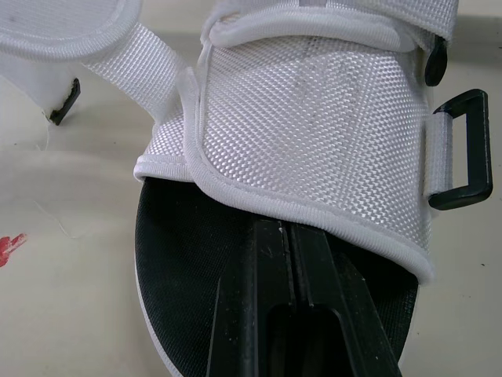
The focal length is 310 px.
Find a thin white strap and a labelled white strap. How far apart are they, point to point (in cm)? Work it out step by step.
Thin white strap: pixel (142, 66), depth ≈ 10.4 cm
Labelled white strap: pixel (440, 126), depth ≈ 10.2 cm
Gap across the image ≈ 10.3 cm
Depth gap = 10.4 - 10.2 = 0.2 cm
Total distance = √(gap across the image² + depth gap²) = √(10.3² + 0.2²) = 10.3 cm
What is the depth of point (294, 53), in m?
0.098
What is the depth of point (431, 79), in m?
0.103
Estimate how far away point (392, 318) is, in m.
0.085
